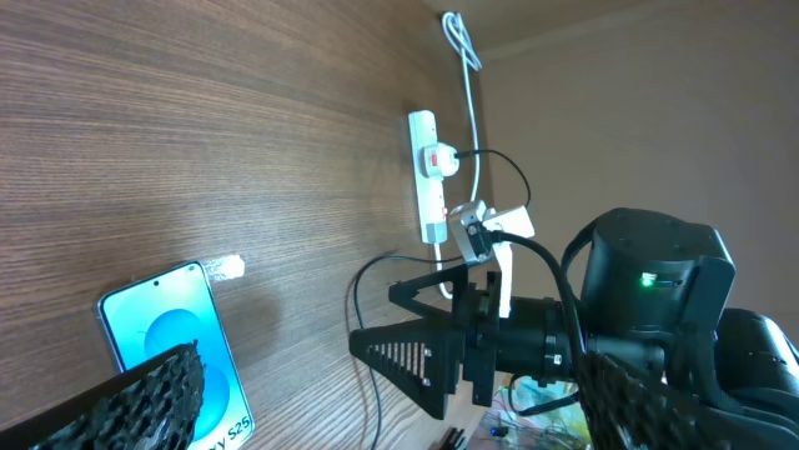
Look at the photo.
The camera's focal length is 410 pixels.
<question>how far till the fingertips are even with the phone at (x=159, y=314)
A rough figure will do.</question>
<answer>137 millimetres</answer>
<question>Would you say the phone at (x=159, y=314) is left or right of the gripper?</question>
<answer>left</answer>
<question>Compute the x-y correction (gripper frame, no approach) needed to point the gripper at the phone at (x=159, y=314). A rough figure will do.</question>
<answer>left by 155 millimetres / down by 93 millimetres</answer>
